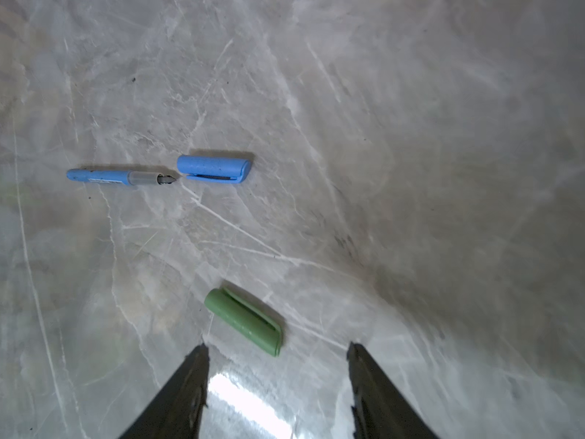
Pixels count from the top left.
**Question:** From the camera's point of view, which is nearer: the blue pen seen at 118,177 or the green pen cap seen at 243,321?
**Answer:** The green pen cap

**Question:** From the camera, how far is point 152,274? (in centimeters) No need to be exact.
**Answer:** 19cm

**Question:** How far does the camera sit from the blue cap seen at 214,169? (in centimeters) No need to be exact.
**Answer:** 17cm

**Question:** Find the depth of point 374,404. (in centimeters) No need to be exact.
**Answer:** 8cm

